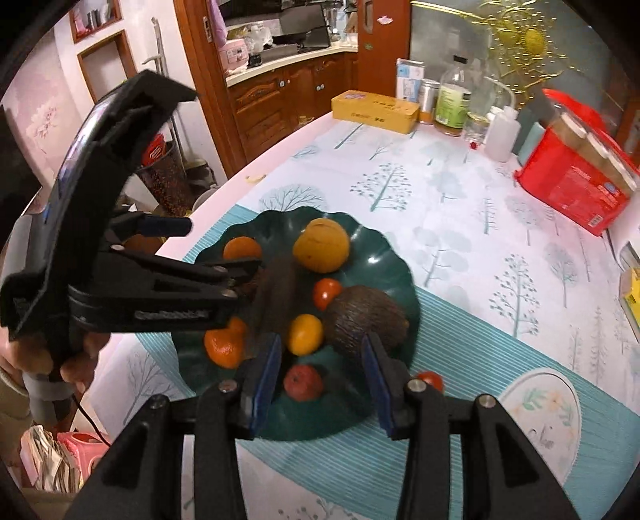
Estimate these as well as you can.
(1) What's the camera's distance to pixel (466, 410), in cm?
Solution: Pixel (466, 410) sits about 6.3 centimetres away.
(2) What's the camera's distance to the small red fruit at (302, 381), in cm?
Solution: The small red fruit at (302, 381) sits about 17.6 centimetres away.
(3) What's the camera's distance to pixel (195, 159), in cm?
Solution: Pixel (195, 159) sits about 116.3 centimetres away.
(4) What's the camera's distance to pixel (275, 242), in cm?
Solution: Pixel (275, 242) sits about 27.2 centimetres away.
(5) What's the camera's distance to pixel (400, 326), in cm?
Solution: Pixel (400, 326) sits about 18.2 centimetres away.
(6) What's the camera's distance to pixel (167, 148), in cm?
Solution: Pixel (167, 148) sits about 90.2 centimetres away.
